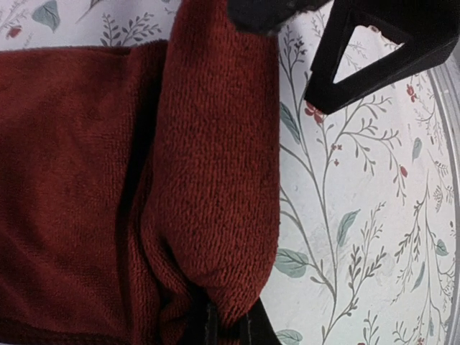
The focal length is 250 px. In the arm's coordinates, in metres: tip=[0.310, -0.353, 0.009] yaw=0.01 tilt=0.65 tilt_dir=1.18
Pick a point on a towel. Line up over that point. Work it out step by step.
Towel: at (139, 152)
Where the gripper would land: (220, 283)
Gap right in the picture ≈ -0.036 m
Gap up in the picture ≈ 0.058 m
Picture right, in the arm's axes = (cos(yaw), sin(yaw)) = (cos(0.01), sin(0.01)) = (1.000, 0.010)
Picture up, in the arm's axes = (-sin(yaw), cos(yaw)) = (-0.010, 1.000)
Move = gap right * picture right + gap up * picture up = -0.036 * (1.000, 0.010) + 0.058 * (-0.010, 1.000) = (-0.037, 0.058) m
New position = tip + move = (0.310, -0.353) + (-0.037, 0.058) = (0.273, -0.295) m
Length of the move = sqrt((-0.037)^2 + 0.058^2) = 0.069 m
Already lined up (within 0.02 m)? 0.069 >= 0.02, so no
